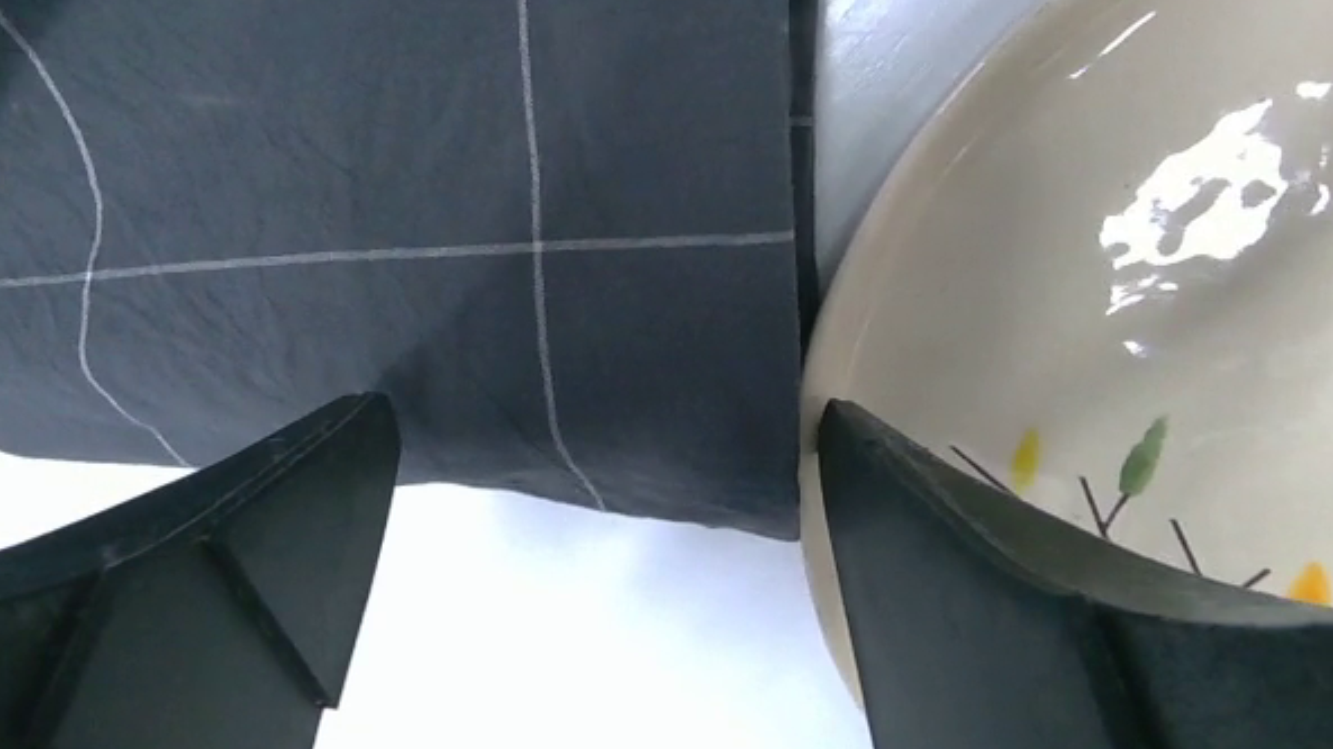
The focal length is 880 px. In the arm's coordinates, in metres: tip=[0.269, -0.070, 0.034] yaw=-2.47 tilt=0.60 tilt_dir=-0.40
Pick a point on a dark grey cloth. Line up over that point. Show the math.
Dark grey cloth: pixel (403, 59)
Spot straight below the gripper: (623, 385)
Error right in the image ≈ -0.040 m
Error up in the image ≈ 0.056 m
Image right, in the arm's axes = (cos(yaw), sin(yaw)) = (cos(-2.47), sin(-2.47)) = (-0.783, -0.622)
Image up, in the arm's axes = (-sin(yaw), cos(yaw)) = (0.622, -0.783)
Move = error right · image right + error up · image up = -0.040 · (-0.783, -0.622) + 0.056 · (0.622, -0.783) = (0.066, -0.019) m
Goal = tip + move = (0.269, -0.070) + (0.066, -0.019) = (0.335, -0.089) m
Distance to move = √(0.066² + (-0.019)²) = 0.069 m
Lined up before moving (within 0.02 m)? 0.069 ≥ 0.02, so no
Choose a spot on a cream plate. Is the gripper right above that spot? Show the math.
Cream plate: pixel (1082, 295)
Spot straight below the gripper: (623, 385)
Error right in the image ≈ 0.073 m
Error up in the image ≈ 0.023 m
Image right, in the arm's axes = (cos(yaw), sin(yaw)) = (cos(-2.47), sin(-2.47)) = (-0.783, -0.622)
Image up, in the arm's axes = (-sin(yaw), cos(yaw)) = (0.622, -0.783)
Move = error right · image right + error up · image up = 0.073 · (-0.783, -0.622) + 0.023 · (0.622, -0.783) = (-0.043, -0.063) m
Goal = tip + move = (0.269, -0.070) + (-0.043, -0.063) = (0.226, -0.133) m
Distance to move = √((-0.043)² + (-0.063)²) = 0.076 m
Lined up (within 0.02 m)? 0.076 ≥ 0.02, so no
